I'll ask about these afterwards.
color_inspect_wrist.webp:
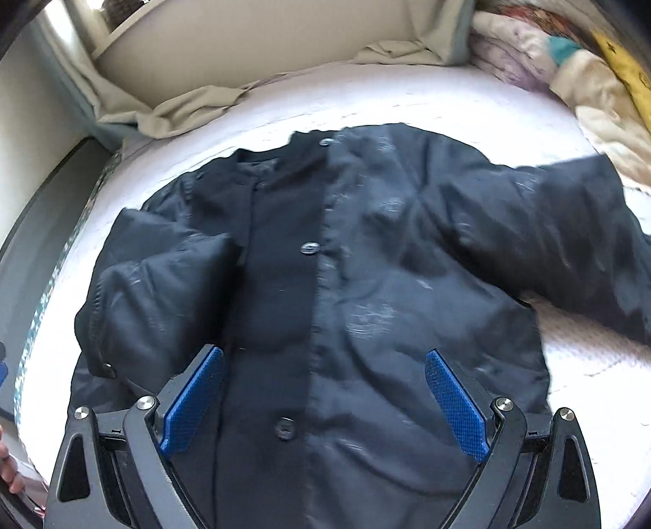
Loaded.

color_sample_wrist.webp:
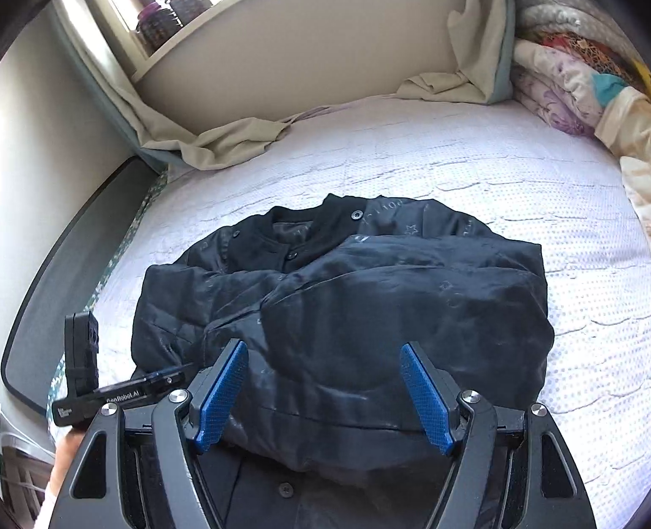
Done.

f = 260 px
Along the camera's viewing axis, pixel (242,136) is 71.8 centimetres out.
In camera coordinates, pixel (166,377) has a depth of 19.6 centimetres.
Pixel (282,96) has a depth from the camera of 72.1 centimetres.
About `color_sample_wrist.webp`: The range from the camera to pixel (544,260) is 20.4 centimetres.
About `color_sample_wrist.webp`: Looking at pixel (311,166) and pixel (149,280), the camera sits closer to pixel (149,280).
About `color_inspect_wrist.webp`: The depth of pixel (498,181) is 15.4 centimetres.
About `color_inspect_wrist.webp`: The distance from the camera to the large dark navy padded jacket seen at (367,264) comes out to 20.1 centimetres.
